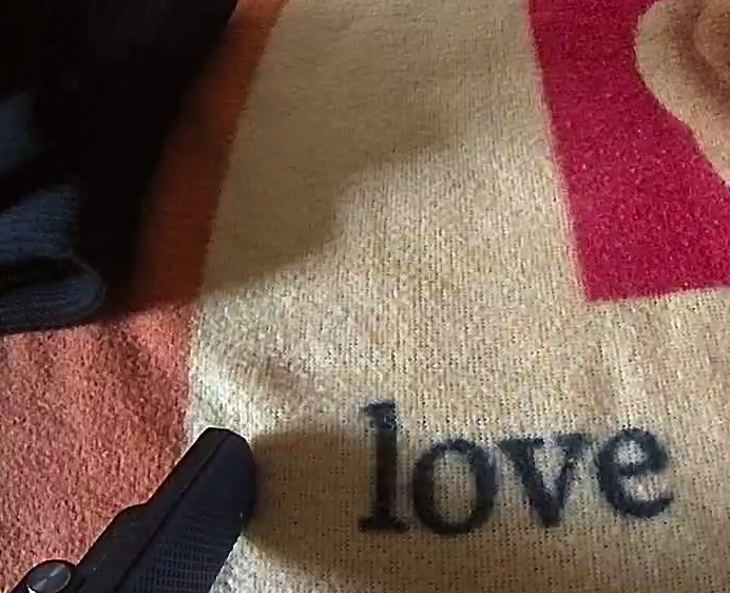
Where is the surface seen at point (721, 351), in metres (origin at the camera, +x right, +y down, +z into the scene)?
(0.079, 0.014, 0.131)

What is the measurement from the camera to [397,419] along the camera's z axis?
0.461 ft

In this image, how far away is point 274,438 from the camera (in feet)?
0.47

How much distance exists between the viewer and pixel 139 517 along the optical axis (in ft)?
0.33

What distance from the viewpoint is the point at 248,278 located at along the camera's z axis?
0.545 ft

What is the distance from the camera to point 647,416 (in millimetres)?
129

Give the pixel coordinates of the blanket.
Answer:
(477,159)

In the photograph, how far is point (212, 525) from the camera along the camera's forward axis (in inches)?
4.57

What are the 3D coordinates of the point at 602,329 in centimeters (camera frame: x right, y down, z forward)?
(5.3, 0.8, 14.1)

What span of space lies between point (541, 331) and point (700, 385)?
38 millimetres

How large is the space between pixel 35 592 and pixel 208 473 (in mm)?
44

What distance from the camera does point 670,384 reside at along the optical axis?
0.13 metres

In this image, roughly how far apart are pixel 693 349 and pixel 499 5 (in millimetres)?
136

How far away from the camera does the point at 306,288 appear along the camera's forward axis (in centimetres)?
16.1
